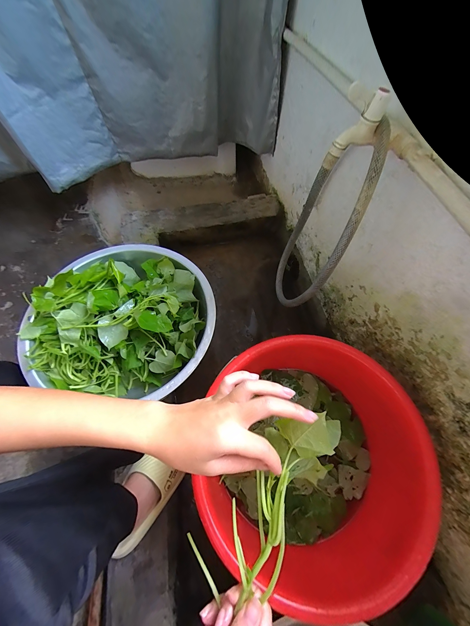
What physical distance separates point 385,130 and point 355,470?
1.861ft

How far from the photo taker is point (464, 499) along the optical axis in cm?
36.2

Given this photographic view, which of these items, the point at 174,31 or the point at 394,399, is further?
the point at 174,31

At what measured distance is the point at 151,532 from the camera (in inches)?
18.01

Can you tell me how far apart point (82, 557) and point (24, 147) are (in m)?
0.92

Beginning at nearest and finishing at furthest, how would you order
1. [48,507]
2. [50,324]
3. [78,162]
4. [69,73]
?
[48,507] < [50,324] < [69,73] < [78,162]

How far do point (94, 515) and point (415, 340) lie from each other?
536 mm

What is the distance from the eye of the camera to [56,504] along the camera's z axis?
23.1 centimetres

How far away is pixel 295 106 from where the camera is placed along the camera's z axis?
28.08 inches

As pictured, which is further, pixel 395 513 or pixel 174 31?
pixel 174 31

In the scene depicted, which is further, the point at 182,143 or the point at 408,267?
the point at 182,143

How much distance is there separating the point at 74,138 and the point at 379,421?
112.0 centimetres

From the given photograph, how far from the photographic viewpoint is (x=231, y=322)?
82.1 cm

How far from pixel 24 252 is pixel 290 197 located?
1010 millimetres

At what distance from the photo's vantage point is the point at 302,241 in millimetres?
793

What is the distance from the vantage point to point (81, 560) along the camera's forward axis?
0.765ft

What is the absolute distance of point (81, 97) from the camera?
697 mm

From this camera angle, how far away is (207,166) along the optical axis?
1.04 m

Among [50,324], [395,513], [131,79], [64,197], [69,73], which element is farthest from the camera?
[64,197]

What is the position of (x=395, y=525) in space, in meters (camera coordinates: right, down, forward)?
(0.235, 0.310, 0.332)

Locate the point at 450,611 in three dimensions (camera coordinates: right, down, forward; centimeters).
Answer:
(39.5, 54.7, 41.2)

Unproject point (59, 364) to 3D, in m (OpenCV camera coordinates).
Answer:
(-0.377, 0.113, 0.507)

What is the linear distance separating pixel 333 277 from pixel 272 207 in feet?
1.44
